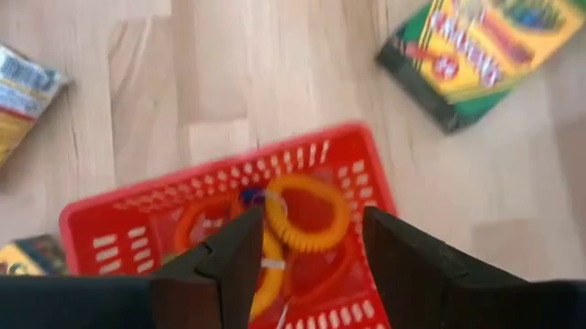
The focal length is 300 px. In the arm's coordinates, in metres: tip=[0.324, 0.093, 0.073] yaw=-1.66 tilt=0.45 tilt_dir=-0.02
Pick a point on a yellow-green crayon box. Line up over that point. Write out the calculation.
Yellow-green crayon box: pixel (31, 256)
Where the gripper would land: (311, 207)
Error right in the picture ≈ -0.163 m
Error up in the picture ≈ -0.029 m
Picture right, in the arm's axes = (cos(yaw), sin(yaw)) = (cos(-1.66), sin(-1.66)) = (-0.089, -0.996)
Picture up, in the arm's axes = (-sin(yaw), cos(yaw)) = (0.996, -0.089)
Move = error right × picture right + error up × picture up = -0.163 × (-0.089, -0.996) + (-0.029) × (0.996, -0.089) = (-0.014, 0.165) m
Goal = tip + move = (0.324, 0.093) + (-0.014, 0.165) = (0.310, 0.258) m
Length of the move = √((-0.014)² + 0.165²) = 0.166 m
Lined up to begin with (within 0.02 m)? 0.166 ≥ 0.02, so no
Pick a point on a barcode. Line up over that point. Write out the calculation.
Barcode: pixel (37, 79)
Where the gripper would land: (311, 207)
Error right in the picture ≈ -0.168 m
Error up in the picture ≈ 0.077 m
Picture right, in the arm's axes = (cos(yaw), sin(yaw)) = (cos(-1.66), sin(-1.66)) = (-0.089, -0.996)
Picture up, in the arm's axes = (-sin(yaw), cos(yaw)) = (0.996, -0.089)
Move = error right × picture right + error up × picture up = -0.168 × (-0.089, -0.996) + 0.077 × (0.996, -0.089) = (0.092, 0.160) m
Goal = tip + move = (0.324, 0.093) + (0.092, 0.160) = (0.416, 0.253) m
Length of the move = √(0.092² + 0.160²) = 0.185 m
Lined up to begin with (within 0.02 m)? 0.185 ≥ 0.02, so no
